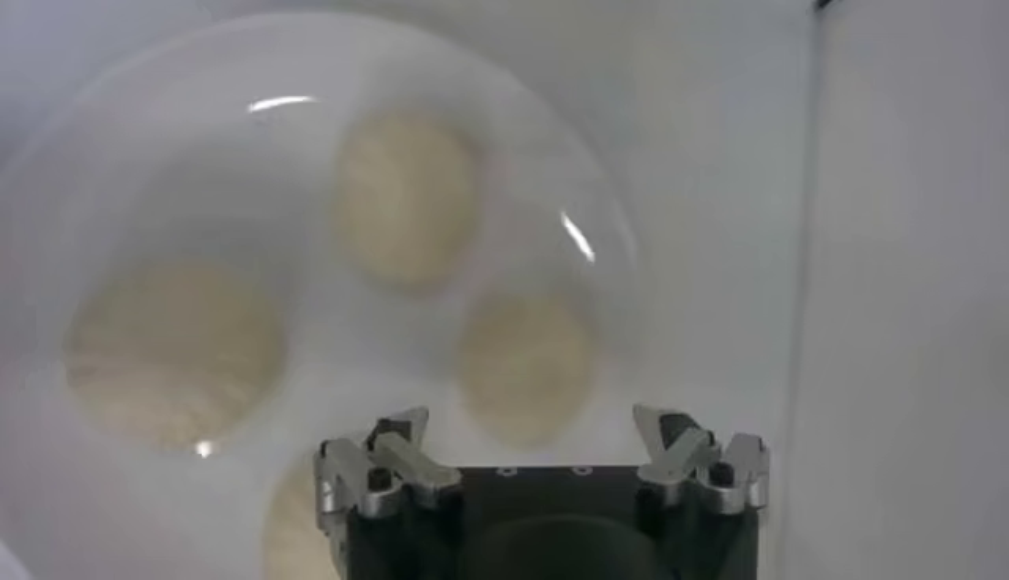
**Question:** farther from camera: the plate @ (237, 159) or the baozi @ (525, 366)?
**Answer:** baozi

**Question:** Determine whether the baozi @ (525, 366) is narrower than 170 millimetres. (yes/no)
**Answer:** Yes.

